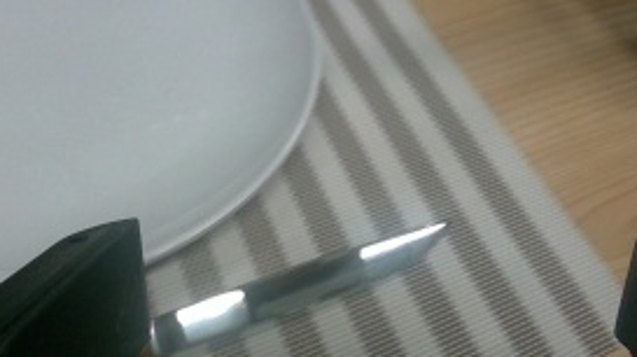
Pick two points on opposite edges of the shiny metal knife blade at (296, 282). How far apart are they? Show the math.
True size ≈ 1.3 cm
Edges: (292, 269), (305, 306)
Size in the image = √((305 − 292)² + (306 − 269)²) = 39 px
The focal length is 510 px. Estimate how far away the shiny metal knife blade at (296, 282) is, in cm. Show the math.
Distance = focal length × true size / size in the image = 510 × 1.3 / 39 = 17.0 cm
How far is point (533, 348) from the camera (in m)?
0.166
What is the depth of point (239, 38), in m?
0.220
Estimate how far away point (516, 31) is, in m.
0.244
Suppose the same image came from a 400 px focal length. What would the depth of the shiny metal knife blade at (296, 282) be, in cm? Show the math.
Distance = focal length × true size / size in the image = 400 × 1.3 / 39 = 13.3 cm
